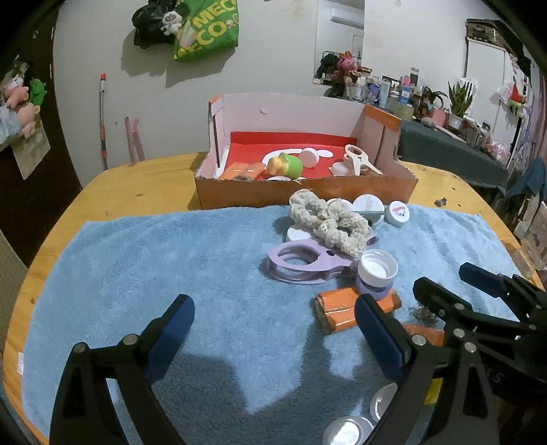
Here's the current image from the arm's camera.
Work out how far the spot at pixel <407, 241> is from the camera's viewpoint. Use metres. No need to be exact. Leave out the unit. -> 0.21
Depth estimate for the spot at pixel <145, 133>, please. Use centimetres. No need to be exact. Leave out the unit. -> 99
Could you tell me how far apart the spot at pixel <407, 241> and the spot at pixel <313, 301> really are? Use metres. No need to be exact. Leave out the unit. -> 0.14
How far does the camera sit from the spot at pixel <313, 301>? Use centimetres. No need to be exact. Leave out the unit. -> 16
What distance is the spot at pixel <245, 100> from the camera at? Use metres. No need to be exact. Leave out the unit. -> 0.32
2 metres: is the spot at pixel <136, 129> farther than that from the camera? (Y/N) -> N
